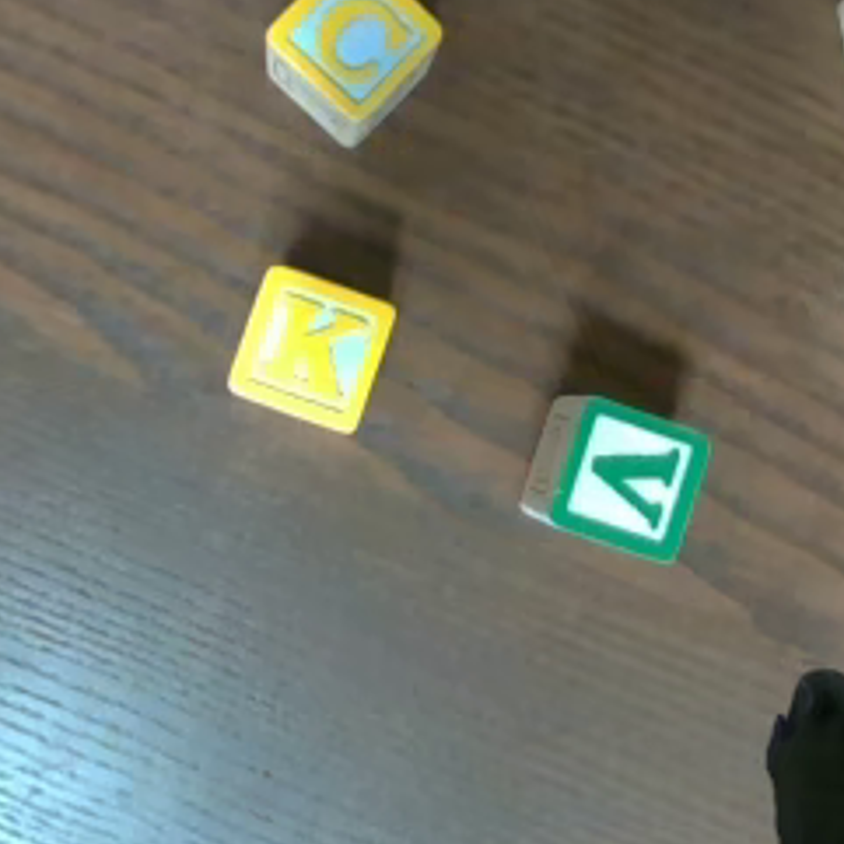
Could you tell me the width of the yellow-faced cube near [313, 348]? Tell me briefly.
About 0.030 m, judging by the image.
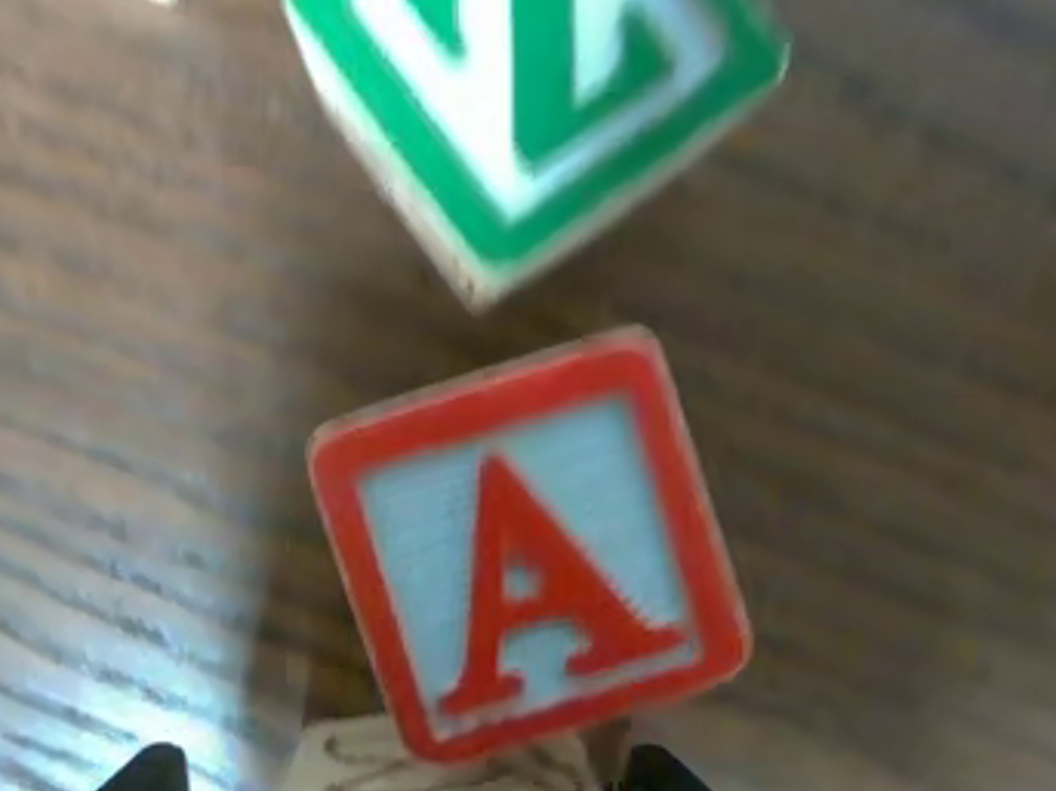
Could you tell me the width of the red-framed cube near [512, 490]? Tell me briefly.
About 0.029 m, judging by the image.
